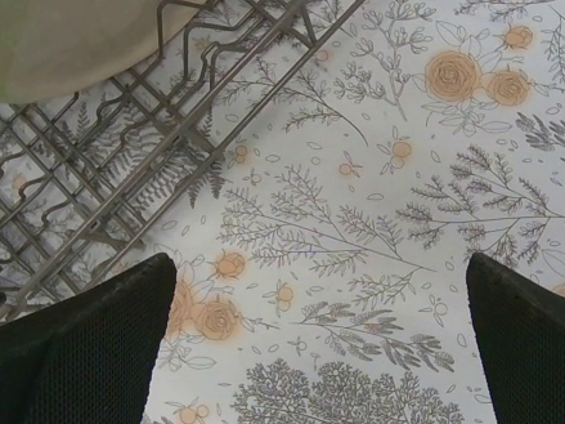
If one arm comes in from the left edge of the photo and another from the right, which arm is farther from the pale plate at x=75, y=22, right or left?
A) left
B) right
B
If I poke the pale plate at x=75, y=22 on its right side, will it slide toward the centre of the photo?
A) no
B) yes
A
